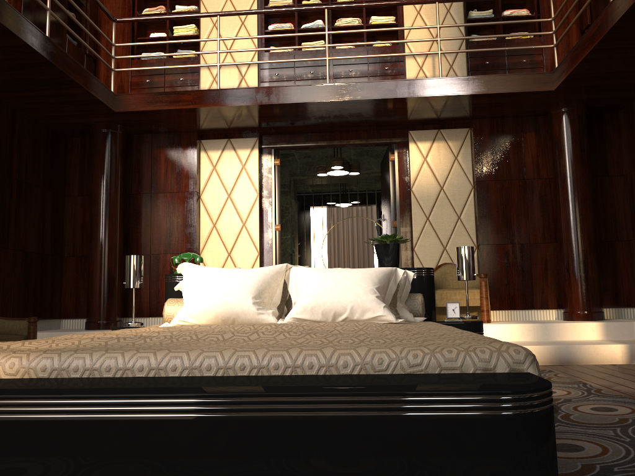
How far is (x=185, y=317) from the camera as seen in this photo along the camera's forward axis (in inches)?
93.6

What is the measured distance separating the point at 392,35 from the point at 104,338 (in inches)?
207

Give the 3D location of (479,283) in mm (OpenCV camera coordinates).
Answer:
(1422, 400, 4822)

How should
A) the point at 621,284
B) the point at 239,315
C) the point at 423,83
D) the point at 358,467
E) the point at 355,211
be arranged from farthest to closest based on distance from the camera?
the point at 355,211 → the point at 621,284 → the point at 423,83 → the point at 239,315 → the point at 358,467

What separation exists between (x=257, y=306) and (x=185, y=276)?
422 mm

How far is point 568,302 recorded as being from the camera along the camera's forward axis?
4739 mm

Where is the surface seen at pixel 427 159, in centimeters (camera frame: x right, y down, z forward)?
(107, -77, 537)

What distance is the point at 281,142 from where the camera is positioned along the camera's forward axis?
5.64m

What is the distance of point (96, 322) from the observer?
494cm

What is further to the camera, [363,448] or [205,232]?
[205,232]

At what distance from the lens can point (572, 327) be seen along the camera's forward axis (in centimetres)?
437

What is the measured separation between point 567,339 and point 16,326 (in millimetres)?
4172

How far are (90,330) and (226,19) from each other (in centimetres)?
337

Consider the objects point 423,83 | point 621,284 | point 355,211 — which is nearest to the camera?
point 423,83

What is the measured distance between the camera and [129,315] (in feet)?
17.5

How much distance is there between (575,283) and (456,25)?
2445 mm

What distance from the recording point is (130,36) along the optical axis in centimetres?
582

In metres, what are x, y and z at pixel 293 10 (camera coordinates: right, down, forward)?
(-0.22, -2.03, 4.90)

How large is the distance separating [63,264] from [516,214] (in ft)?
14.5

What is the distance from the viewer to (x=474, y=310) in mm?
4984

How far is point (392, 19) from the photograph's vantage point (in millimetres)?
5733

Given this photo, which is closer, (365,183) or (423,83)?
(423,83)

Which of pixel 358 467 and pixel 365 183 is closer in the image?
pixel 358 467
